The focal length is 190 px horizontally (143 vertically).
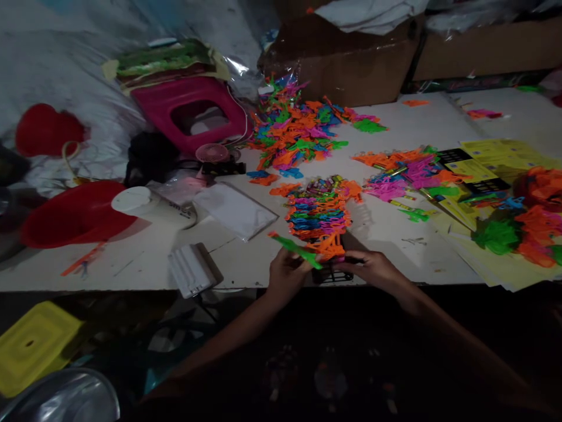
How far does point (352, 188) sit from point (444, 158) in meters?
0.299

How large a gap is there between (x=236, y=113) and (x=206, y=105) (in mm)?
508

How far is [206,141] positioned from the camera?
0.689 m

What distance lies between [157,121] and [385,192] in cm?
72.9

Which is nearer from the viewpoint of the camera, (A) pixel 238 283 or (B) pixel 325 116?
(A) pixel 238 283

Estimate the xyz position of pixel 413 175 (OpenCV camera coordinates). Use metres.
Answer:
(0.340, -0.123, 0.434)

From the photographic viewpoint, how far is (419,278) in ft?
1.106

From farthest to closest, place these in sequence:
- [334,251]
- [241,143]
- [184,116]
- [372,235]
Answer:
[184,116], [241,143], [372,235], [334,251]

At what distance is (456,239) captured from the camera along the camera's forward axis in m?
0.355

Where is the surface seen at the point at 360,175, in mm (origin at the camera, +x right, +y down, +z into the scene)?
(235, -137, 517)

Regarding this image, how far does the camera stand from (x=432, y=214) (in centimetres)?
39.8

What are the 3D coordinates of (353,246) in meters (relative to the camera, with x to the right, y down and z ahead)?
(0.166, 0.109, 0.407)

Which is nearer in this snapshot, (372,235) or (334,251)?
(334,251)

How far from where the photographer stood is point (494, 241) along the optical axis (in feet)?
1.045

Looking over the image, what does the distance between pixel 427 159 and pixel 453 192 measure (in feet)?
0.420

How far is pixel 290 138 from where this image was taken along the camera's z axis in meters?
0.618

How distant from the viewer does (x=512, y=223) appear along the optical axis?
0.329m

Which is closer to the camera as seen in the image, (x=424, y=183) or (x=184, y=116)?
(x=424, y=183)

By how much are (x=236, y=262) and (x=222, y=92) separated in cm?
64.8

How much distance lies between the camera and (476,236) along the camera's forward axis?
1.119ft

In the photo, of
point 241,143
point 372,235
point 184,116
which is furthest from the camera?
point 184,116

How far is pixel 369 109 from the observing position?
0.682m

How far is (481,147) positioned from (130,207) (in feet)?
3.040
